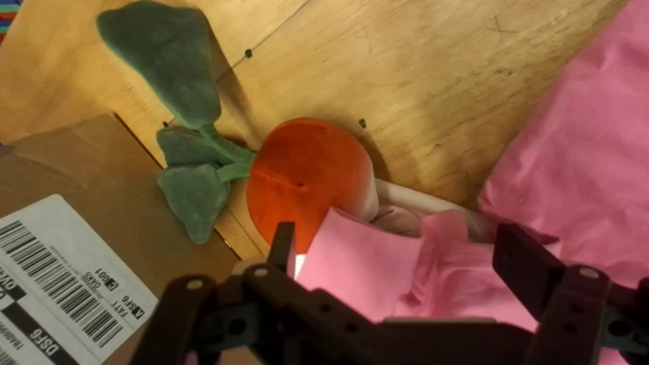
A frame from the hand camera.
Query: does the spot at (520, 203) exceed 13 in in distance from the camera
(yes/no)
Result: No.
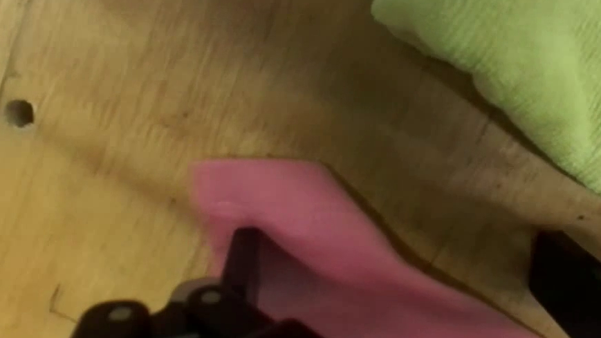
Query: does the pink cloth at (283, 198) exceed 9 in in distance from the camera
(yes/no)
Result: No.
